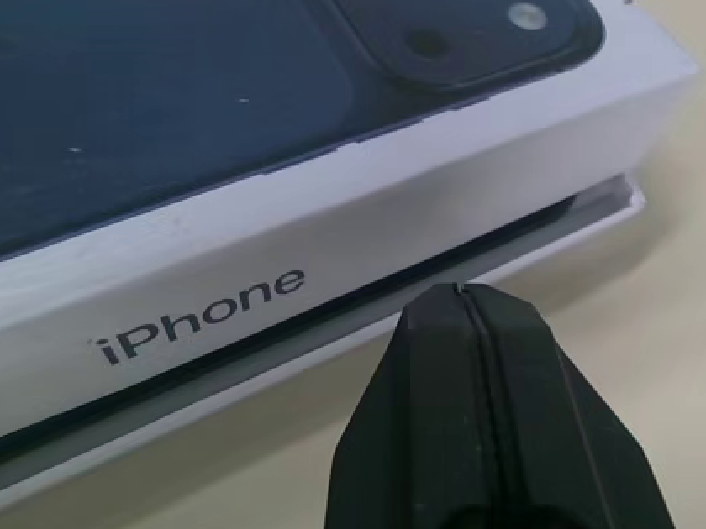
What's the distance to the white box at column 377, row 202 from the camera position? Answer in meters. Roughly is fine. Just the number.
0.11
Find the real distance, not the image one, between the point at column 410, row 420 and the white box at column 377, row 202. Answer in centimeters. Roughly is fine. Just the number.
5
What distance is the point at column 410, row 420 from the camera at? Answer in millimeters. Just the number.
64
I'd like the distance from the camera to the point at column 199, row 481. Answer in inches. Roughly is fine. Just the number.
5
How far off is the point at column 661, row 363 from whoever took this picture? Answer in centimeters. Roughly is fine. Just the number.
16
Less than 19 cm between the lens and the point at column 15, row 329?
Yes
